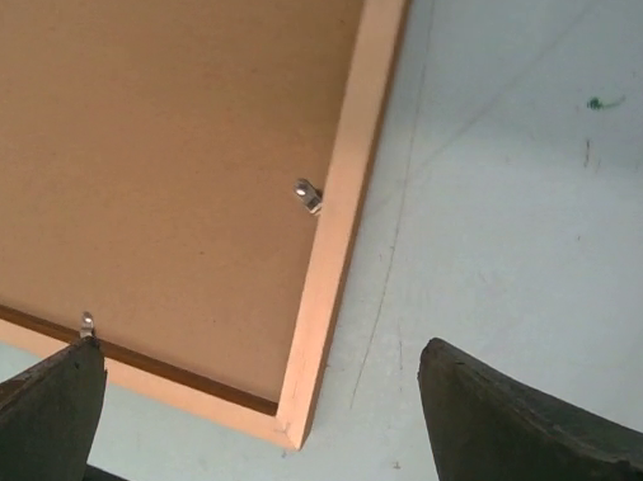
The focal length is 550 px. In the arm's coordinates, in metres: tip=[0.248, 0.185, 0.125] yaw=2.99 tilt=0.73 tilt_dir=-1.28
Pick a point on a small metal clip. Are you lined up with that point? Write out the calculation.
Small metal clip: pixel (308, 194)
Going straight down, the gripper lands at: (343, 275)
Error right in the picture ≈ -0.019 m
Error up in the picture ≈ 0.033 m
Picture right, in the arm's axes = (cos(yaw), sin(yaw)) = (cos(2.99), sin(2.99)) = (-0.989, 0.151)
Picture up, in the arm's axes = (-sin(yaw), cos(yaw)) = (-0.151, -0.989)
Move = error right × picture right + error up × picture up = -0.019 × (-0.989, 0.151) + 0.033 × (-0.151, -0.989) = (0.014, -0.036) m
Goal = tip + move = (0.248, 0.185) + (0.014, -0.036) = (0.262, 0.149) m
Length of the move = √(0.014² + (-0.036)²) = 0.039 m
Lined up (within 0.02 m)? 0.039 ≥ 0.02, so no
